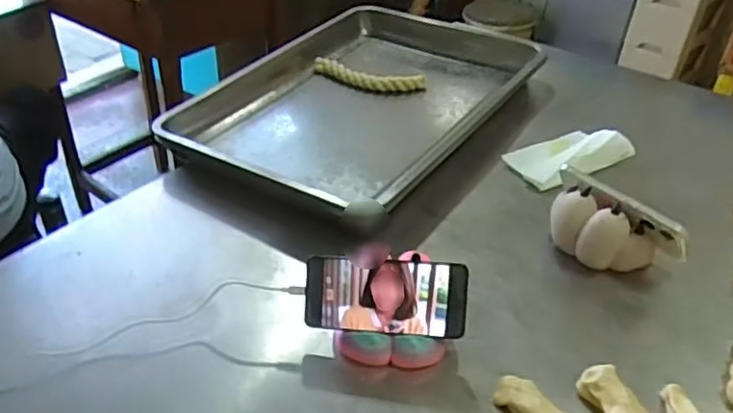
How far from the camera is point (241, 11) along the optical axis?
137.8 cm

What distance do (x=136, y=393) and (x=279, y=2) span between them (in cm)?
106.8

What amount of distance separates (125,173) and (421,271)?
1918mm

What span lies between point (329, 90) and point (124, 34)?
19.24 inches

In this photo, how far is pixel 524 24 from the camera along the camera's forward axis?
2.455m

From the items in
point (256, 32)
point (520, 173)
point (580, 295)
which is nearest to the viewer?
point (580, 295)

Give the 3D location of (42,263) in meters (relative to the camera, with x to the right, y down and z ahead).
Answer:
(-0.413, 0.072, 0.746)

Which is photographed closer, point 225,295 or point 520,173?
point 225,295

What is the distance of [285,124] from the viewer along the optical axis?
3.463ft

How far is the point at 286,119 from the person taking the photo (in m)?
1.070

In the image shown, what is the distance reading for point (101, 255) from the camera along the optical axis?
30.18 inches

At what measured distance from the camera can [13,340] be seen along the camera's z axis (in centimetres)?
64.2

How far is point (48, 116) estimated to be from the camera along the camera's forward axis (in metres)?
1.299

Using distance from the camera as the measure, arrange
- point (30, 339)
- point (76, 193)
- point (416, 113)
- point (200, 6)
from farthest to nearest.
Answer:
point (76, 193), point (200, 6), point (416, 113), point (30, 339)

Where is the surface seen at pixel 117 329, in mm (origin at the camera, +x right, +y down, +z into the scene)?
(-267, 132, 636)

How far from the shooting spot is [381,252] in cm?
65.6

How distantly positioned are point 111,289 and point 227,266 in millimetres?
144

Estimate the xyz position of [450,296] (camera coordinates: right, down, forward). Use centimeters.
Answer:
(8.2, 9.2, 64.1)

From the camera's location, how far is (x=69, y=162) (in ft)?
6.458

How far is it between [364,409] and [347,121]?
1.891ft

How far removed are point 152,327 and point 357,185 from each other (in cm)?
36.8

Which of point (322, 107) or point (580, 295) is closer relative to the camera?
point (580, 295)

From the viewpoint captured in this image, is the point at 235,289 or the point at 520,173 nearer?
the point at 235,289
